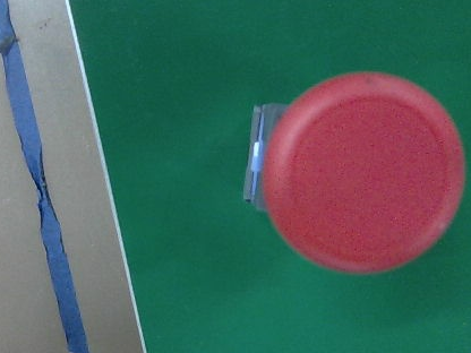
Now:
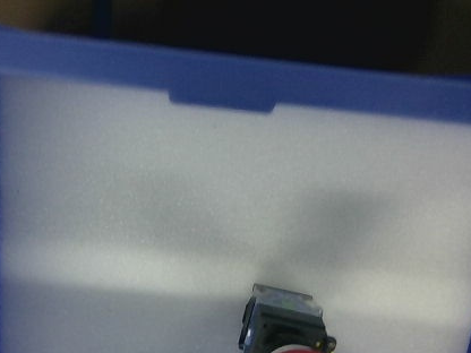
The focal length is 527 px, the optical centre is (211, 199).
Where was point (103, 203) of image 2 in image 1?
out of view
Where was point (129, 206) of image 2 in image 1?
out of view
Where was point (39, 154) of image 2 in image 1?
out of view
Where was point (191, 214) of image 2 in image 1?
out of view
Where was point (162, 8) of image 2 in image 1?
out of view
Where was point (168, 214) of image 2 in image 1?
out of view
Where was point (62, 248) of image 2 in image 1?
out of view
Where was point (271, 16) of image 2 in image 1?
out of view
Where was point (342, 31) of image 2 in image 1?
out of view
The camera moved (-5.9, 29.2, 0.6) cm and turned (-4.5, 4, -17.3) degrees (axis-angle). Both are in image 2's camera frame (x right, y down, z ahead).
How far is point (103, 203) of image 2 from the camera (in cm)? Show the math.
Match in image 1: out of view, so can't triangulate
Estimated depth ≈ 27.6 cm
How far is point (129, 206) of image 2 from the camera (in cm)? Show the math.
Match in image 1: out of view, so can't triangulate
Estimated depth ≈ 27.6 cm
